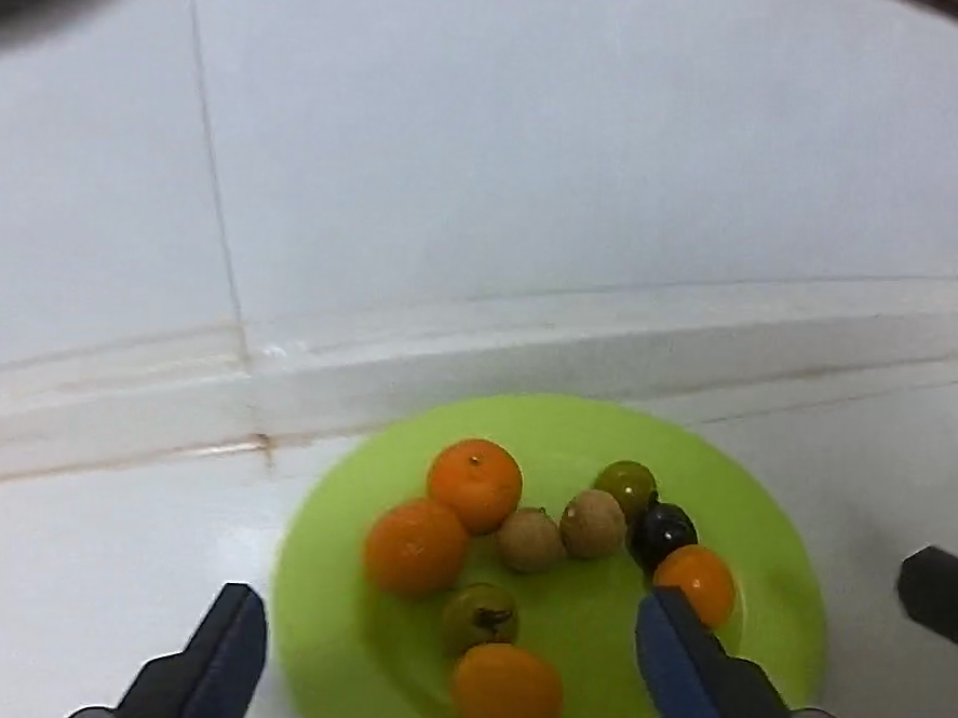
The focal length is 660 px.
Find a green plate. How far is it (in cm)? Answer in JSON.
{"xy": [360, 653], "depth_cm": 22.9}
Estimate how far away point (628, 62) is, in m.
0.262
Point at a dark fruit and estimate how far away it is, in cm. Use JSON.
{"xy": [665, 527], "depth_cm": 25.6}
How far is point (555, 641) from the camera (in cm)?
24.4
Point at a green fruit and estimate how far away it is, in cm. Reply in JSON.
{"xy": [480, 614], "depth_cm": 22.5}
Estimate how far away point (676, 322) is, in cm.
34.8
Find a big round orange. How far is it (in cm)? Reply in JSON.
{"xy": [473, 477], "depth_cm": 27.0}
